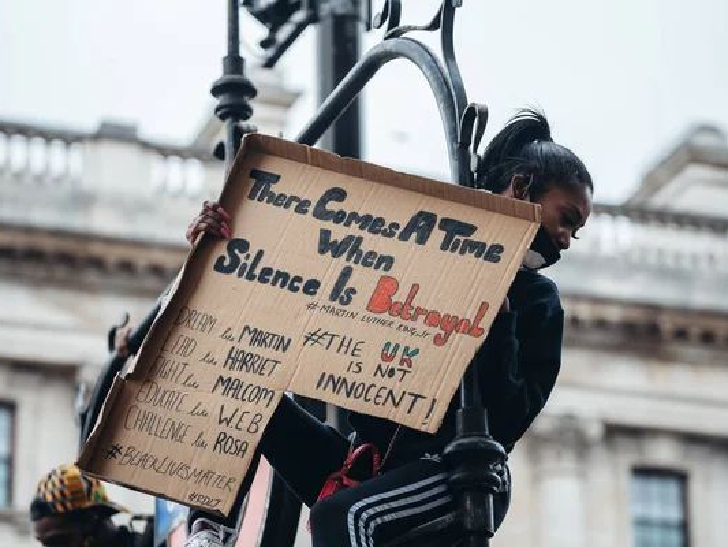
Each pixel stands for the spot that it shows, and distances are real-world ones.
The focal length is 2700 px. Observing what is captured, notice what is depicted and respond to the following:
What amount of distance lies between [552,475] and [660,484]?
1.91m

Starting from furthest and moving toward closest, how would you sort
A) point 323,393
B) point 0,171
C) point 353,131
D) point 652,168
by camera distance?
point 652,168 → point 0,171 → point 353,131 → point 323,393

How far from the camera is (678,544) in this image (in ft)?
119

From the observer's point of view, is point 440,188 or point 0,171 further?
point 0,171

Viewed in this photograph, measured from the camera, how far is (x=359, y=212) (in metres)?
5.97

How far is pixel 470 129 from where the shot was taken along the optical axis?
6.17 metres

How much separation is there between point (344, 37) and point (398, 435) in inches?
155

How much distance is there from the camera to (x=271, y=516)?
7005 millimetres

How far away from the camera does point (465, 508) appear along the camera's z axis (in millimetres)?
5770

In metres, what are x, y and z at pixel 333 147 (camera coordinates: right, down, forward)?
(-0.10, -0.42, 8.94)

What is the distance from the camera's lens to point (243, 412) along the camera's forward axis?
5859mm

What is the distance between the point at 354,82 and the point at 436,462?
162cm

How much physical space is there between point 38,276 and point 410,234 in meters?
27.4

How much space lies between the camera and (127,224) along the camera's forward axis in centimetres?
3358

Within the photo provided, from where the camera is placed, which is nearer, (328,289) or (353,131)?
(328,289)

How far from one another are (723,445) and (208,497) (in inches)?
1248

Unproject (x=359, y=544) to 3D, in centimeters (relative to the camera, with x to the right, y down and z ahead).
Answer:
(-1, 58, 577)

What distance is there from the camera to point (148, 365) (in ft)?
19.6

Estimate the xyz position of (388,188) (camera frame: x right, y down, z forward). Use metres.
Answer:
(0.05, -0.19, 6.00)

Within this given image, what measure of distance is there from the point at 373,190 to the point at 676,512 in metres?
30.8

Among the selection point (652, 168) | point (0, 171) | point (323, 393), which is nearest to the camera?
point (323, 393)

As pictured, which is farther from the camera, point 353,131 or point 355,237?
point 353,131

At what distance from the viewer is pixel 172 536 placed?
801cm
